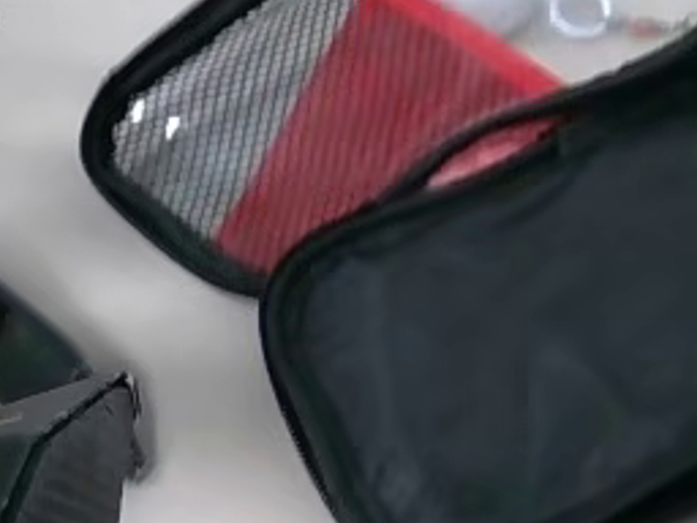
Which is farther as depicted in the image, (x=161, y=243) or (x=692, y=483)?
(x=161, y=243)

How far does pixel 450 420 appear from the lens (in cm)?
25.8

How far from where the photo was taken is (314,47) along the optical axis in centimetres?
37.0

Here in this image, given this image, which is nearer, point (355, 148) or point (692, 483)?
point (692, 483)

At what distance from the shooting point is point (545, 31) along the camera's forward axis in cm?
37.8

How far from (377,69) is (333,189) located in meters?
0.050

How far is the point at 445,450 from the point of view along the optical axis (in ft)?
0.826

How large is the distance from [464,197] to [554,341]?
2.37 inches

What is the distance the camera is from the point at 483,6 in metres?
0.376

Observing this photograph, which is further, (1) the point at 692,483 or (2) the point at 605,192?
(2) the point at 605,192

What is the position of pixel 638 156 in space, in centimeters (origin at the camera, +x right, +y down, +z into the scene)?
(8.4, -3.0, 31.4)

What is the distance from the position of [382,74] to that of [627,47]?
0.084 meters

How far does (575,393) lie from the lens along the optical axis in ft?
0.844

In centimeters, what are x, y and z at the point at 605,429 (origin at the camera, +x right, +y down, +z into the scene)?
(6.0, 3.9, 24.7)

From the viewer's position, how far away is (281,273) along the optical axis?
0.964 feet

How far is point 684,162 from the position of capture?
0.310 meters

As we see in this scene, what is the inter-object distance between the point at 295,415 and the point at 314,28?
0.162m

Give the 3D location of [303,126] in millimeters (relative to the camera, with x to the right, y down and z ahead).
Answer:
(-14, -44, 352)

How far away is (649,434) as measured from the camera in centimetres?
24.3

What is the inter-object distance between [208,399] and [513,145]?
118 millimetres

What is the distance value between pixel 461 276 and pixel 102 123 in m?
0.146
